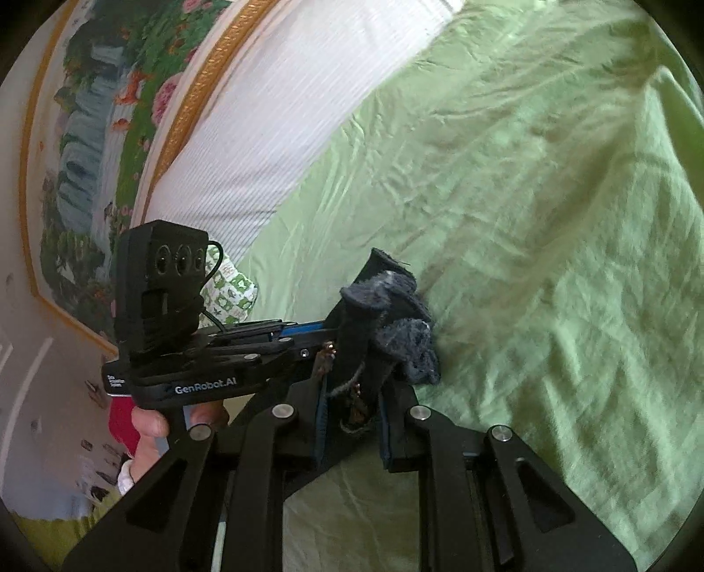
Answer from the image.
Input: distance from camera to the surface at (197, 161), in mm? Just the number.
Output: 516
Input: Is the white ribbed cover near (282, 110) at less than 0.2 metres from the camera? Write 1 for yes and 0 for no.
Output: 0
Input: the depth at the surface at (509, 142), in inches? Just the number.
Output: 5.0
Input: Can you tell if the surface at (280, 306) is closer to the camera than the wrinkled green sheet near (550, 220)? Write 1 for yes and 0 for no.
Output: 0
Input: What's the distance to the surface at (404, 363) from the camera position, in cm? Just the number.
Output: 9.6
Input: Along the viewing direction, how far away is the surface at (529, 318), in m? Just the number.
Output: 0.079
